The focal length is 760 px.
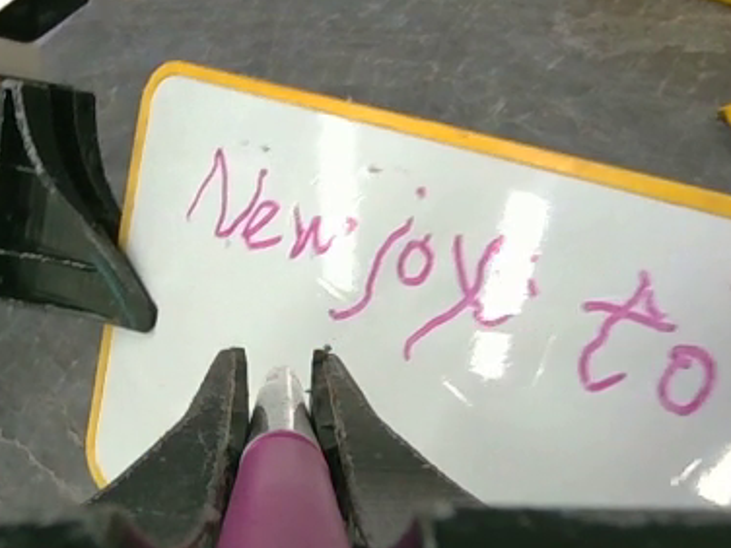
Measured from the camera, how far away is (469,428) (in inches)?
9.53

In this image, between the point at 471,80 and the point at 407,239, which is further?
the point at 471,80

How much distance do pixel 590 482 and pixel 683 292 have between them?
59 mm

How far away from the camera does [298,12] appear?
565 mm

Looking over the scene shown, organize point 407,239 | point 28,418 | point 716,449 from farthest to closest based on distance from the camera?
point 28,418
point 407,239
point 716,449

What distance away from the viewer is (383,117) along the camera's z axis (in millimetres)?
256

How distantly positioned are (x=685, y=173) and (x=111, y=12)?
514 mm

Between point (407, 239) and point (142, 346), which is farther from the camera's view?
point (142, 346)

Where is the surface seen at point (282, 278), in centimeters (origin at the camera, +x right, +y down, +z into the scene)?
(-3.2, 0.2, 29.1)

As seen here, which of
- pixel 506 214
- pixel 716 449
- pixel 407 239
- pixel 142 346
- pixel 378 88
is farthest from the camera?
pixel 378 88

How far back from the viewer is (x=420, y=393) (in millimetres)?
253

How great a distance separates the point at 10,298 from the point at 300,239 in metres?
0.15

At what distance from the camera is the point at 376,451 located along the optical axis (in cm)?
10.0

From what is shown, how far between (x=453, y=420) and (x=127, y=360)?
168 millimetres

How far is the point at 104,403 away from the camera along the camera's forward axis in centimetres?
35.0

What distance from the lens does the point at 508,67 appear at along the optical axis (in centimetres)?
46.0

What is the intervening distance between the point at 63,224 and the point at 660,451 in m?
0.26

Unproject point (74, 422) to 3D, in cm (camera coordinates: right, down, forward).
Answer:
(-17.0, 8.7, 43.0)

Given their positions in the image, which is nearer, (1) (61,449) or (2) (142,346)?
(2) (142,346)

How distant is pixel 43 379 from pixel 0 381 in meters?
0.04

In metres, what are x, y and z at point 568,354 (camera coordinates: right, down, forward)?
(0.057, 0.023, 0.221)

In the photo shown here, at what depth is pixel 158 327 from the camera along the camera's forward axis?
1.091 ft

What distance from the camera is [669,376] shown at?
20.5cm
